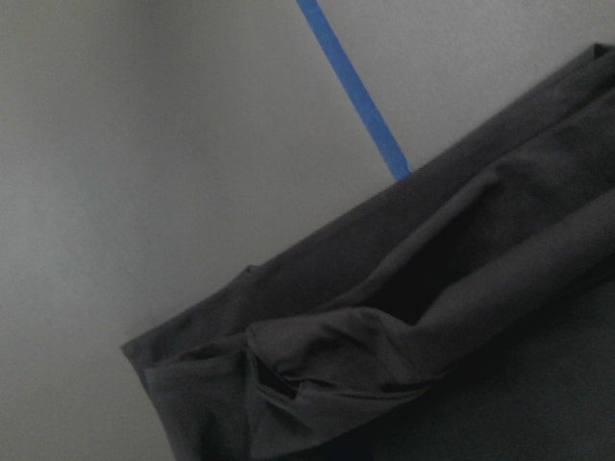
Prompt: Give the depth of pixel 419,383 relative to the camera. Use centimetres. Digits only.
Response: 20.1

Prompt: Tell me the distance from the viewpoint to pixel 437,223. Use centimetres. Digits only.
Response: 21.6

Prompt: does pixel 546,172 exceed 10 cm in distance from the camera
(Y/N)
Response: Y

Prompt: distance camera pixel 496,357
Use centimetres. Digits only.
Response: 20.0

